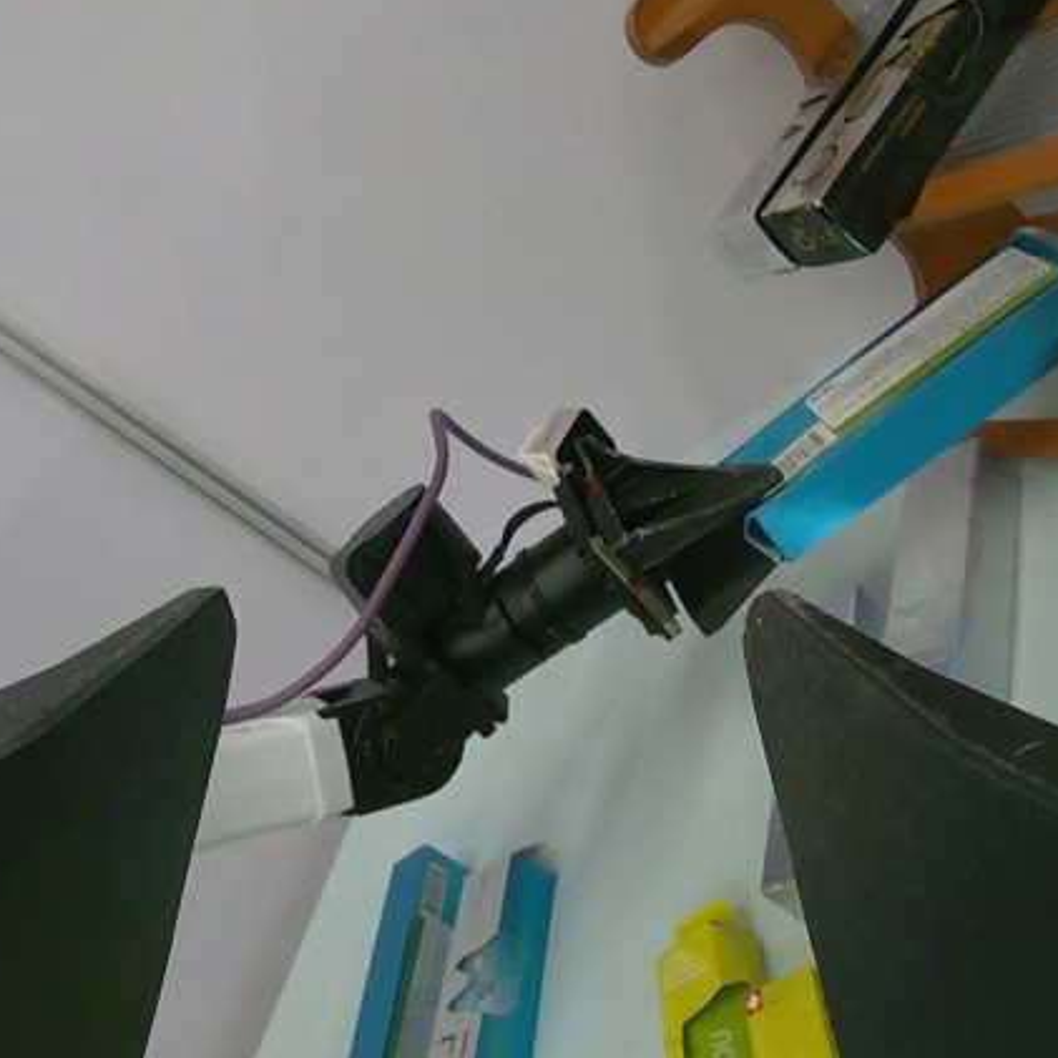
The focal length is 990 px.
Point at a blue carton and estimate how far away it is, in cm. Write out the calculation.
Location: (966, 353)
Edge pixels: (885, 335), (961, 436)
Apparent size = sqrt((961 - 885)**2 + (436 - 335)**2) = 126 px
Real size ~ 6.0 cm
Depth = focal length * real size / apparent size = 990 * 6.0 / 126 = 47.1 cm
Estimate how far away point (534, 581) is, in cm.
51.8
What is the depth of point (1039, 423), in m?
0.51
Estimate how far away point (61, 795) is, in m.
0.09
